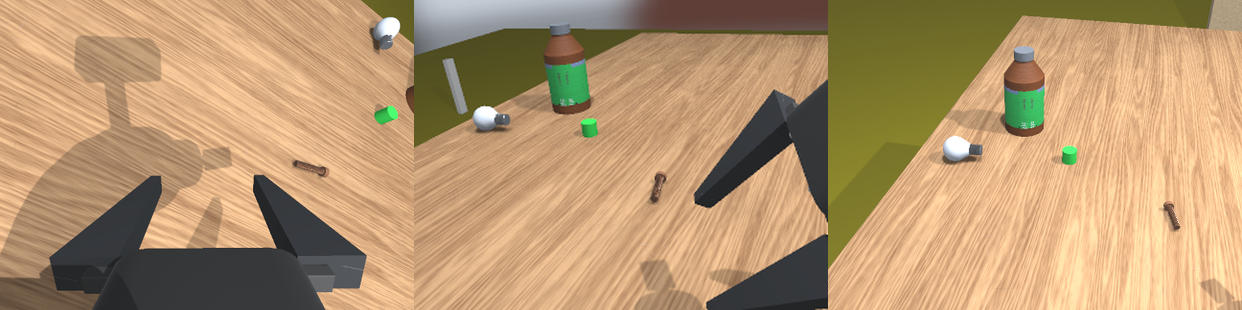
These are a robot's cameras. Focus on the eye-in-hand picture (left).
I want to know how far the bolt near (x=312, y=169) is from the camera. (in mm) Close to 275 millimeters.
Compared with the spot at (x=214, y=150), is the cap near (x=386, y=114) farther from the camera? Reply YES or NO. YES
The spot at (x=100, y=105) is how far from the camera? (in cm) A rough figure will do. Somewhere near 22 centimeters.
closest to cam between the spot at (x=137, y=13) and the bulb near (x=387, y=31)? The spot at (x=137, y=13) sits closer.
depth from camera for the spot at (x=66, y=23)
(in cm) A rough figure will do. Around 22 centimeters.
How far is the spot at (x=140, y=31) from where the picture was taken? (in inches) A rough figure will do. Looks like 10 inches.
